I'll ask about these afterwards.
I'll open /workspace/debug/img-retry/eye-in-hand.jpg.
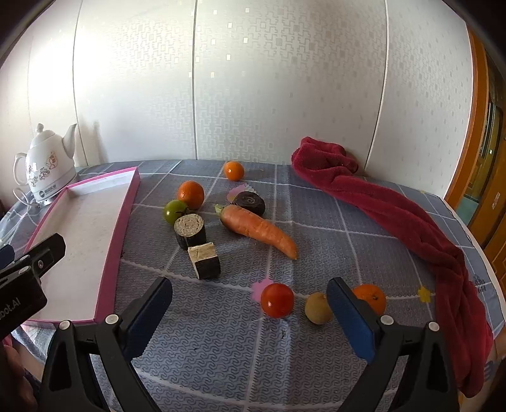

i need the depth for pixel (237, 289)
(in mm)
176 millimeters.
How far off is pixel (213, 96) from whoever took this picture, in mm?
329 millimeters.
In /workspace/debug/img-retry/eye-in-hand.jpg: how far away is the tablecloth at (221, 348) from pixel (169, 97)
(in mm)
443 millimeters.
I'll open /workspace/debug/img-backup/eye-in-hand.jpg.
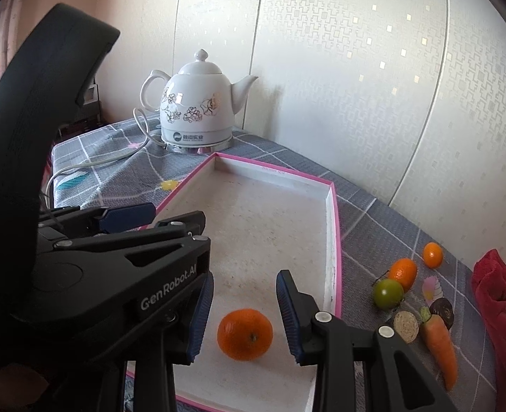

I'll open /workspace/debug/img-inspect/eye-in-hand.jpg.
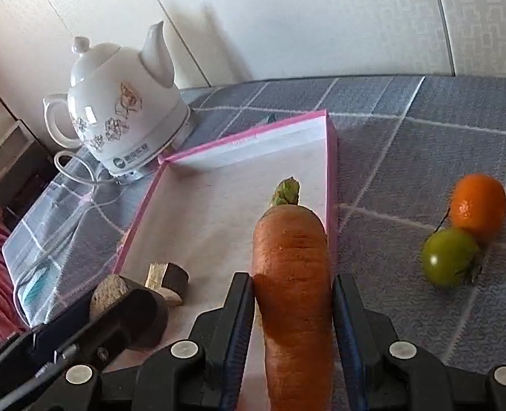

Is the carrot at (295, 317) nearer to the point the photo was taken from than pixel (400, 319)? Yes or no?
Yes.
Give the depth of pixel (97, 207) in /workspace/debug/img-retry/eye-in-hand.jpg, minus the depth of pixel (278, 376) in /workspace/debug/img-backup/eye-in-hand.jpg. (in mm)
139 millimeters.
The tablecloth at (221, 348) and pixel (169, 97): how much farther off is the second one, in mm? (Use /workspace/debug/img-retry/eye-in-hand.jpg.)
198 millimeters.
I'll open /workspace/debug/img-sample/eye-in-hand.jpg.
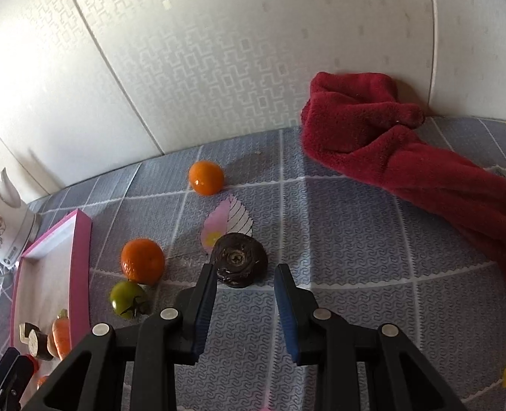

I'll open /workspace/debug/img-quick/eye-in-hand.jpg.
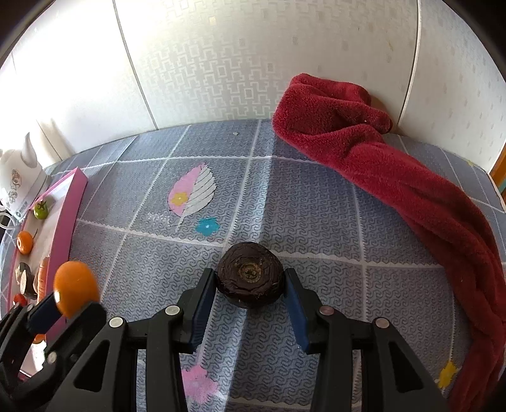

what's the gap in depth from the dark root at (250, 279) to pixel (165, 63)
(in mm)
74 millimeters.
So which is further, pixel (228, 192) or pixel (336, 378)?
Pixel (228, 192).
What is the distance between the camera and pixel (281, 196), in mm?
164 millimeters.
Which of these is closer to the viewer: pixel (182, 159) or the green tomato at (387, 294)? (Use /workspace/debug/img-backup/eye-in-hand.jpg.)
The green tomato at (387, 294).
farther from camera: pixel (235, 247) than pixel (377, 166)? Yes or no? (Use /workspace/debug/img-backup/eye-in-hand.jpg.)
No.
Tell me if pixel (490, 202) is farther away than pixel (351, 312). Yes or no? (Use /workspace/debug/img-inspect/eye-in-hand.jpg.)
Yes.
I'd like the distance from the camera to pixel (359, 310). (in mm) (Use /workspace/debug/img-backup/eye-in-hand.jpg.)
179 millimeters.
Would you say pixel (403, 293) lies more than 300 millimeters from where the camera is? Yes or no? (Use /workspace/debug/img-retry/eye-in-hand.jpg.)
No.
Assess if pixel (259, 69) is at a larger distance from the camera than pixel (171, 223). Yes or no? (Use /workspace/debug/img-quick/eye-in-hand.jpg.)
Yes.
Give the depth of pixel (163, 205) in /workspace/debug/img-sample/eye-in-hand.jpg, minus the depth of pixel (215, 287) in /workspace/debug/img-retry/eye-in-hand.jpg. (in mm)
68 millimeters.
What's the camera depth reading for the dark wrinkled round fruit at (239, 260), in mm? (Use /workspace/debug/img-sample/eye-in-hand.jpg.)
158 millimeters.
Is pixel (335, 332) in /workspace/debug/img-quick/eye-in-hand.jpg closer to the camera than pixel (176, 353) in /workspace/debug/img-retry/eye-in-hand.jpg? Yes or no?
Yes.
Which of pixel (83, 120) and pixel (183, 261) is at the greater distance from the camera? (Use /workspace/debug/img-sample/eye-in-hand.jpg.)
Pixel (83, 120).
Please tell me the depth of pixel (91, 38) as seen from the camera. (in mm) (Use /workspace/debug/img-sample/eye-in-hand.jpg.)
169 millimeters.
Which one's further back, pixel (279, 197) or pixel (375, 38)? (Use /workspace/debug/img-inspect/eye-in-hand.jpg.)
Pixel (375, 38).
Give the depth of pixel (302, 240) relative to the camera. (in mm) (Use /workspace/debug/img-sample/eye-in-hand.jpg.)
176 millimeters.
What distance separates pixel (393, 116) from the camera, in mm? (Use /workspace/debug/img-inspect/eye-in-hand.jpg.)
293 millimeters.
